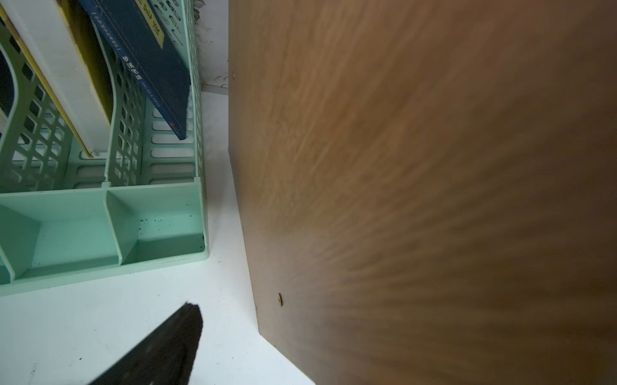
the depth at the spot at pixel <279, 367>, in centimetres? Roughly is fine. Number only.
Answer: 26
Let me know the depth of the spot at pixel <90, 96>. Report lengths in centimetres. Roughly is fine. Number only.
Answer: 22
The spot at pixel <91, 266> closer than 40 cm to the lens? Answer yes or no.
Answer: yes
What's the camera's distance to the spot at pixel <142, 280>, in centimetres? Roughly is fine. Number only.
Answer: 26
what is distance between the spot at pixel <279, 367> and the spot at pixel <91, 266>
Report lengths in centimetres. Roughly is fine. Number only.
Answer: 24
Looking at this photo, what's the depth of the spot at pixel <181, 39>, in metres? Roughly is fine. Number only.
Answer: 0.35
